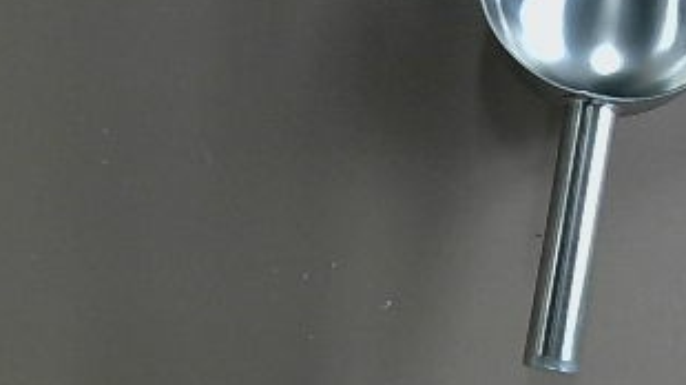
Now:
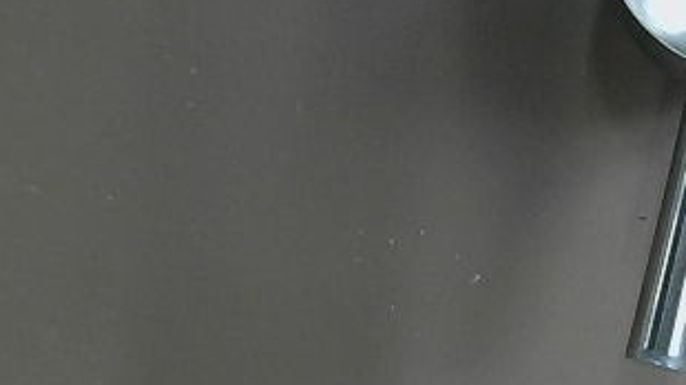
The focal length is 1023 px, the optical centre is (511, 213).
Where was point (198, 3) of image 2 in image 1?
[105, 66]
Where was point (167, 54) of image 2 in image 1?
[79, 116]
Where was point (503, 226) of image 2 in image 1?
[409, 253]
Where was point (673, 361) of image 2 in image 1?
[567, 365]
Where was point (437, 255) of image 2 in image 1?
[349, 285]
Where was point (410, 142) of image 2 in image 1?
[316, 181]
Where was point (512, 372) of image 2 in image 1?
out of view
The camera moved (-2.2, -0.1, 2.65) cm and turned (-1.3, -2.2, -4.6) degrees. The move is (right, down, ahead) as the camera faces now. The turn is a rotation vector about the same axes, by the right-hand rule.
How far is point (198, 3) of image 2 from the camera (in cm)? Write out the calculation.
Same point in image 1: (105, 66)
Lens distortion: small
With the camera's turn undone = (105, 66) rotated by (1.3, 2.2, 4.6) degrees = (162, 14)
Disparity in x = 162 - 198 = -36 px
Pixels from centre = 162 - 511 = -349 px
Depth = (focal length * move right - pixels from centre * move ahead) / disparity = (1023 * (-2.2) - (-349) * 2.65) / (-36) = (-2250.6 - (-924.85)) / (-36) = -1325.75 / (-36) = 36.8 cm
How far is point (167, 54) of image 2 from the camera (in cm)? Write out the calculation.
Same point in image 1: (79, 116)
Lens distortion: small
With the camera's turn undone = (79, 116) rotated by (1.3, 2.2, 4.6) degrees = (133, 62)
Disparity in x = 133 - 167 = -34 px
Pixels from centre = 133 - 511 = -378 px
Depth = (focal length * move right - pixels from centre * move ahead) / disparity = (1023 * (-2.2) - (-378) * 2.65) / (-34) = (-2250.6 - (-1001.7)) / (-34) = -1248.9 / (-34) = 36.7 cm
